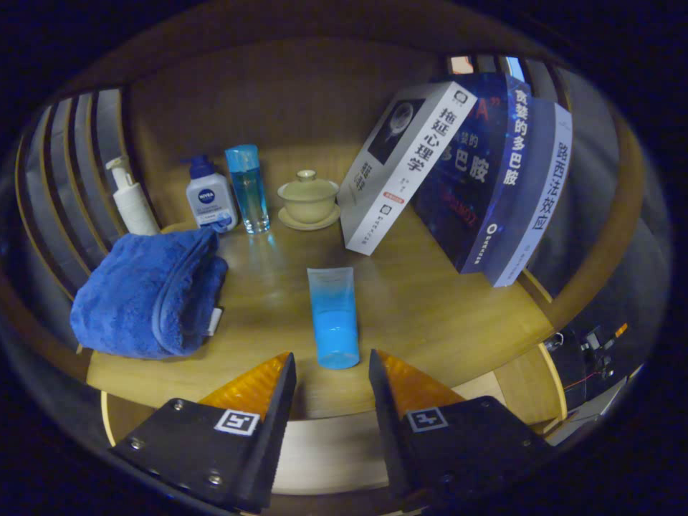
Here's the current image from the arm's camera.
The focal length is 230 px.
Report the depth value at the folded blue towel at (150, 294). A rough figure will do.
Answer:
roughly 14 centimeters
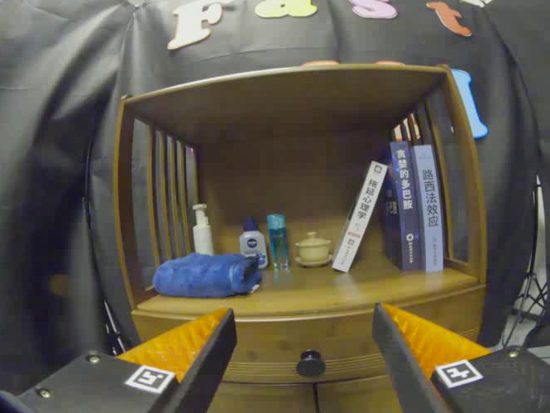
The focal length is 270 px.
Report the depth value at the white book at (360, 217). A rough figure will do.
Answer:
roughly 51 centimeters
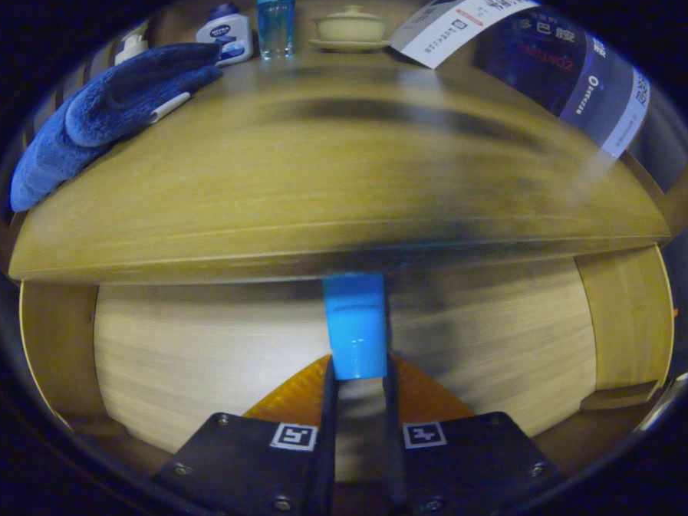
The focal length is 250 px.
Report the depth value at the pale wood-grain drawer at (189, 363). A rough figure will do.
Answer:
roughly 14 centimeters
